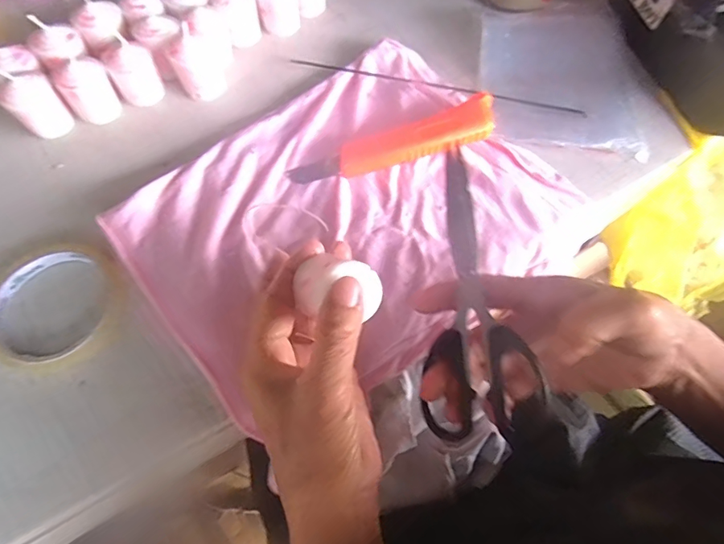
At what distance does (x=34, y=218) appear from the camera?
13.89 inches

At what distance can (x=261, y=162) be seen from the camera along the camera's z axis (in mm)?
365

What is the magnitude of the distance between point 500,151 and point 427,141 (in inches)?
2.38

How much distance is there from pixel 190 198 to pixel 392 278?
0.530 ft

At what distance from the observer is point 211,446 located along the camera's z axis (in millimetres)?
286

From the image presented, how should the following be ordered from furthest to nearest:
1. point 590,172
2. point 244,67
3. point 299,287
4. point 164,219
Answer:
1. point 244,67
2. point 590,172
3. point 164,219
4. point 299,287

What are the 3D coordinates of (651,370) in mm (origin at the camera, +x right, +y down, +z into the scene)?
(167, 57, 271)

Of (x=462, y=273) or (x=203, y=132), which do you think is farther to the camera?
(x=203, y=132)

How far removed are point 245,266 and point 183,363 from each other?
7.5 centimetres

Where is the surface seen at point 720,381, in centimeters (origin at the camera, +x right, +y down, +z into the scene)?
(21.4, 6.6, 27.9)

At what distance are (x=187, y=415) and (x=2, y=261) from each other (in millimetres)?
188

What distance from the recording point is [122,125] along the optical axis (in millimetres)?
399

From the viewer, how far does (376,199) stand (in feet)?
1.170

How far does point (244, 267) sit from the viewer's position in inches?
12.76

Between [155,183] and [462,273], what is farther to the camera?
[155,183]

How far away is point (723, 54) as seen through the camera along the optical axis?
0.378 m

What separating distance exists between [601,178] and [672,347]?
0.511 ft

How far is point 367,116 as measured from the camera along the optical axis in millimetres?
388

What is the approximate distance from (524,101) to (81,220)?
0.365 meters

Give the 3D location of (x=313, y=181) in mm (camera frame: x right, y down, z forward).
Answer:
(-38, -70, 362)

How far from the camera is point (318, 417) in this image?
0.205 m

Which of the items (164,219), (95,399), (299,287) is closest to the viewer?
(299,287)

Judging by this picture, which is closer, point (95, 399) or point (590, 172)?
point (95, 399)
